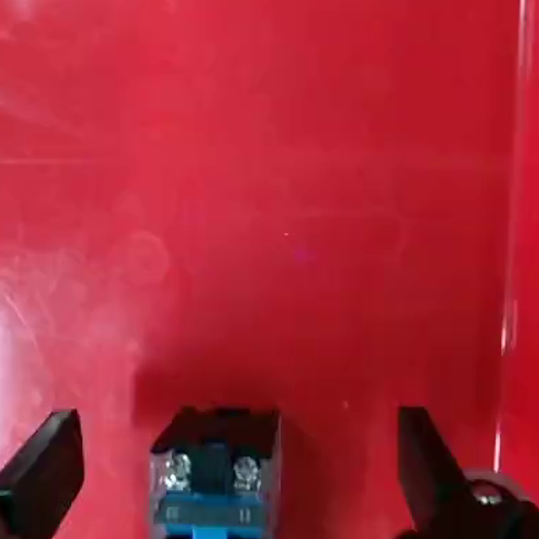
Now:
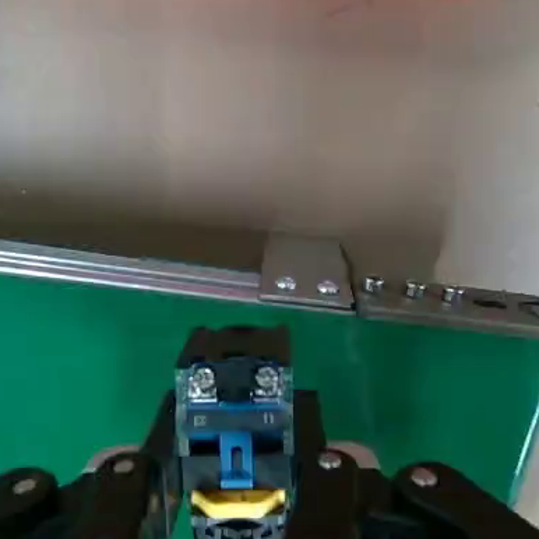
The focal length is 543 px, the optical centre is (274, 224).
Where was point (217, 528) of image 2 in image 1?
moved
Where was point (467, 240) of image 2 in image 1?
out of view
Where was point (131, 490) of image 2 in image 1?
on the gripper
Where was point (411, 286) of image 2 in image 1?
out of view
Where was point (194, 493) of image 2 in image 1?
moved
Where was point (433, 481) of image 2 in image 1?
on the gripper
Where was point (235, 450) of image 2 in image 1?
moved
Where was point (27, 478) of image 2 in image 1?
on the gripper
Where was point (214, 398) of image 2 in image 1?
moved
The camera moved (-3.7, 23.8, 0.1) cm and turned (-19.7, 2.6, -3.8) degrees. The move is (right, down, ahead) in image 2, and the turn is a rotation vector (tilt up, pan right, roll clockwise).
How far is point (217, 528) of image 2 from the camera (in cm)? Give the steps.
Match in image 1: it moved, so can't triangulate
Estimated depth ~ 12.4 cm
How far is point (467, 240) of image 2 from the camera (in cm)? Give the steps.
Match in image 1: out of view, so can't triangulate
Estimated depth ~ 24.9 cm
